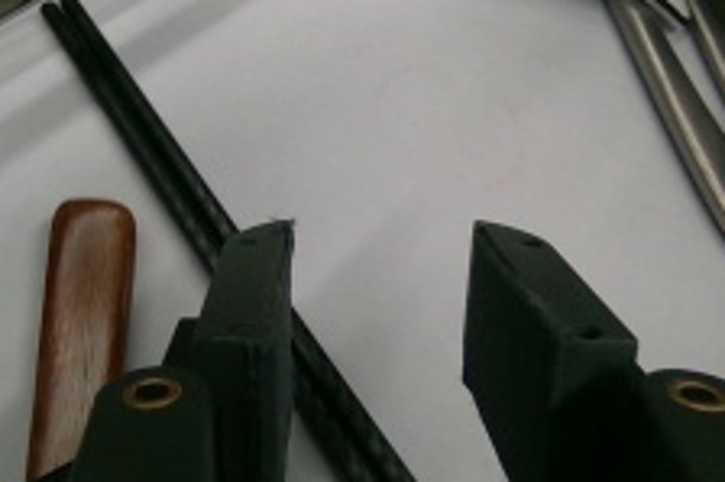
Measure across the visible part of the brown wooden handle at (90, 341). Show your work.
Physical size ≈ 1.5 cm
Endpoints: (39, 336), (123, 345)
Size in the image = √((123 - 39)² + (345 - 336)²) = 84 px
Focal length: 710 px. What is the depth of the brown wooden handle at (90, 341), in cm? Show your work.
Distance from the camera = focal length · physical size / size in the image = 710 · 1.5 / 84 = 12.7 cm
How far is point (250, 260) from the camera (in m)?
0.09
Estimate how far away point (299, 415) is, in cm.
13.3
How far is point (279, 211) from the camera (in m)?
0.15
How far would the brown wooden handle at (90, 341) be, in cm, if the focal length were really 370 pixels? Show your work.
Distance from the camera = focal length · physical size / size in the image = 370 · 1.5 / 84 = 6.6 cm
